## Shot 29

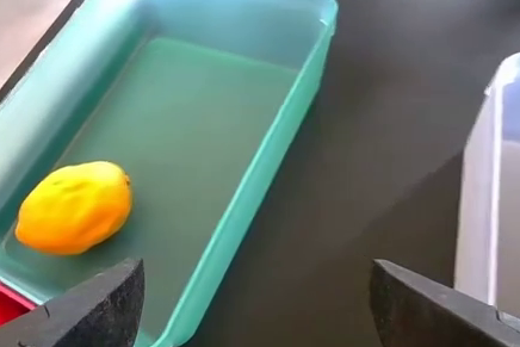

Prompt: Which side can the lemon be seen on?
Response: left

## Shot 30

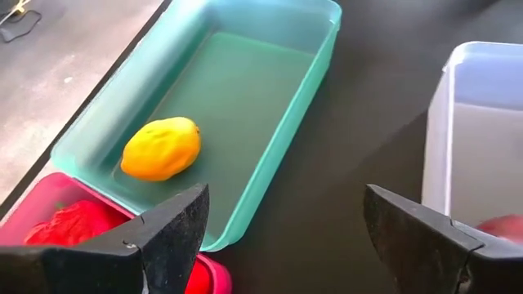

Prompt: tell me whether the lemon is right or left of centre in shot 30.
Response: left

